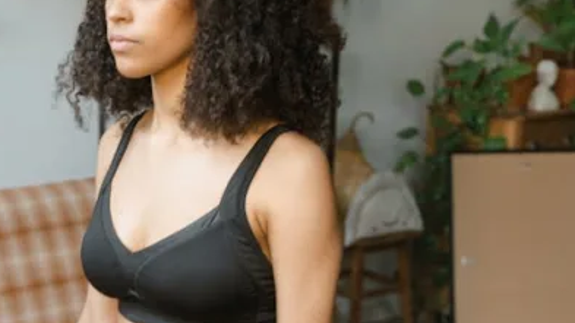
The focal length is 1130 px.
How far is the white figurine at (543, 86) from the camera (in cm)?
451.2
